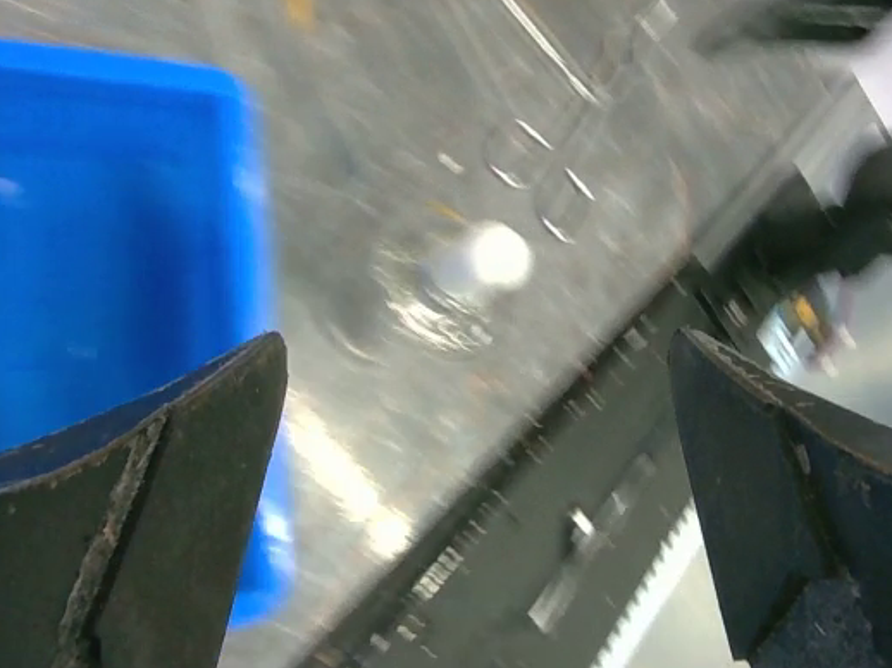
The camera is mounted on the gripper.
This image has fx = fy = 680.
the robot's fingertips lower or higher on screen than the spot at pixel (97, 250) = lower
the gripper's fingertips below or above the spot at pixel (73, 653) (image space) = above
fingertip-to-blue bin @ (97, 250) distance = 0.220 meters
